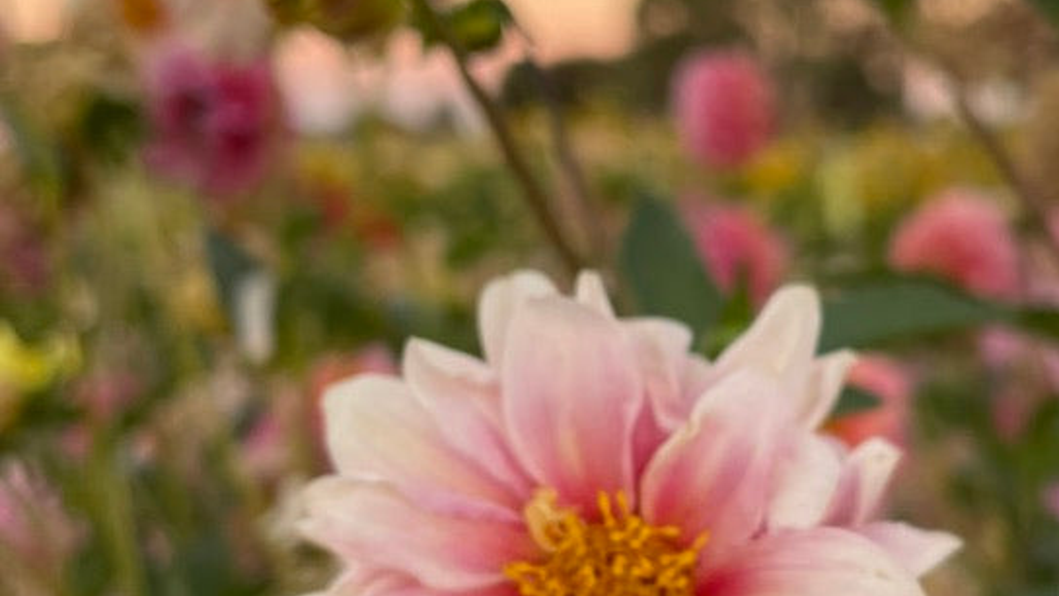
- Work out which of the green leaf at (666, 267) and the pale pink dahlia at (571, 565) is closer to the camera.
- In the depth comparison of the green leaf at (666, 267) and the pale pink dahlia at (571, 565), the closer one is the pale pink dahlia.
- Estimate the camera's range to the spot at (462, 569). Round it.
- From the lens, the spot at (462, 569) is about 34 cm away.
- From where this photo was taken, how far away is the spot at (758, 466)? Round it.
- The range from the camera to the spot at (758, 466) is 33 cm.
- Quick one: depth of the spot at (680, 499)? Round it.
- The camera sees the spot at (680, 499) at a depth of 34 cm.
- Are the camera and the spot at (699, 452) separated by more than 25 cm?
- yes
